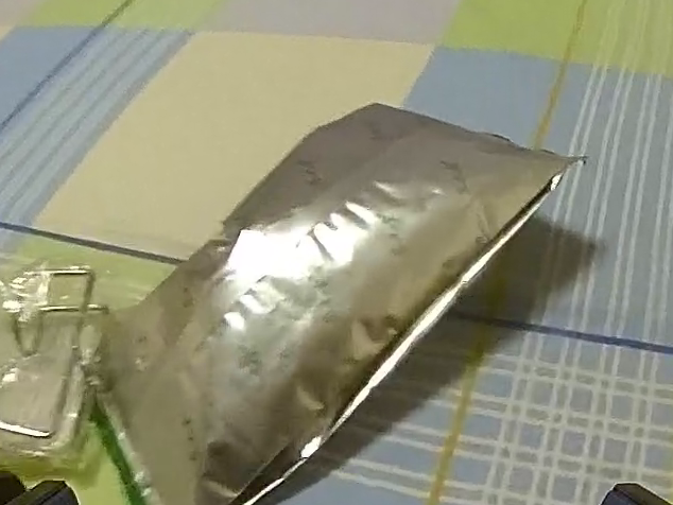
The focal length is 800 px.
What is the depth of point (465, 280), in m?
0.254
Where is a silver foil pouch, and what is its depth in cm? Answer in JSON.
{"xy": [233, 371], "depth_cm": 24.6}
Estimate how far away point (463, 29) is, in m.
0.416
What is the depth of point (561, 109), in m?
0.362
